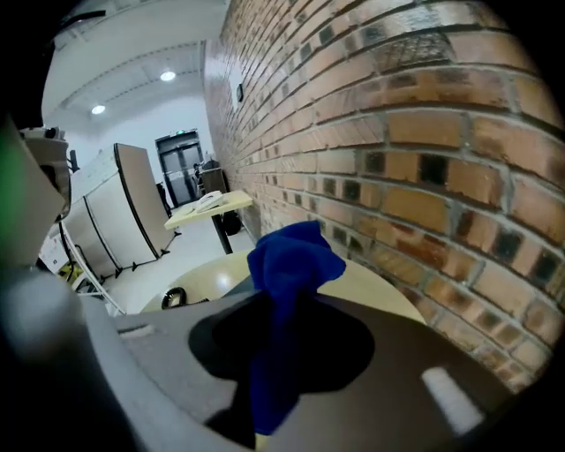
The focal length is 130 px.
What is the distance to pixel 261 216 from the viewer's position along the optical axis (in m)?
0.988

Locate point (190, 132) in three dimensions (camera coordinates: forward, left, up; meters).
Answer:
(4.036, 3.756, 3.710)

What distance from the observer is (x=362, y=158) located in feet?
0.706

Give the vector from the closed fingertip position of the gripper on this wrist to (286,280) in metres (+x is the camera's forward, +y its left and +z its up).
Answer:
(-0.006, -0.009, 0.010)

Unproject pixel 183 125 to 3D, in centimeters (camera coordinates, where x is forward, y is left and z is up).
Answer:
(380.5, 402.8, 398.3)

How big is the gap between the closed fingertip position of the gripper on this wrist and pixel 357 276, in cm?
23.6

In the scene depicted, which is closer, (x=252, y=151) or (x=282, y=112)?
(x=282, y=112)

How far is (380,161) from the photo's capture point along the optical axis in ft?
0.615

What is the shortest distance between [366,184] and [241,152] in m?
1.009

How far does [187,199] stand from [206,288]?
20.142 feet

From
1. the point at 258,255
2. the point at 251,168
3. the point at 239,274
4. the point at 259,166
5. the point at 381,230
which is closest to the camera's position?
the point at 258,255

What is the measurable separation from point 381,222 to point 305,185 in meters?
0.250

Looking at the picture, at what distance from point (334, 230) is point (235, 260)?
0.289 m

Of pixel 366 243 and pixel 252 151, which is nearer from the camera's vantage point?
pixel 366 243

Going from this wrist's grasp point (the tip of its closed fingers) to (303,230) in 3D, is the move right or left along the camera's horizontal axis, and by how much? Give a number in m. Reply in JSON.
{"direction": "right", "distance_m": 0.026}

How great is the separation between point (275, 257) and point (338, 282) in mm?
214

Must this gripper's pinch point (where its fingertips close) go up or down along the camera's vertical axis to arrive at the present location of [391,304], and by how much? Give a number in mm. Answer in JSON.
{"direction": "down", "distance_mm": 92}

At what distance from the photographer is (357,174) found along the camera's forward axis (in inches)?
9.39

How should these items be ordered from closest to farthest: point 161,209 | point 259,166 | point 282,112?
point 282,112 → point 259,166 → point 161,209

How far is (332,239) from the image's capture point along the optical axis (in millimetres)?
374

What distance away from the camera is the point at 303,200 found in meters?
0.444

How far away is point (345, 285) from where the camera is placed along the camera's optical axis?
0.247 metres

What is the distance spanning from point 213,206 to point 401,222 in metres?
0.931

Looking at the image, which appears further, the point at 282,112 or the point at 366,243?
the point at 282,112

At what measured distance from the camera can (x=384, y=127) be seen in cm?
15.5

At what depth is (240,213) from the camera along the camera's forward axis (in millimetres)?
2052

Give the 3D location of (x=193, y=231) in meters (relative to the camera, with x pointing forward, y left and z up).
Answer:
(2.615, 1.995, -0.140)
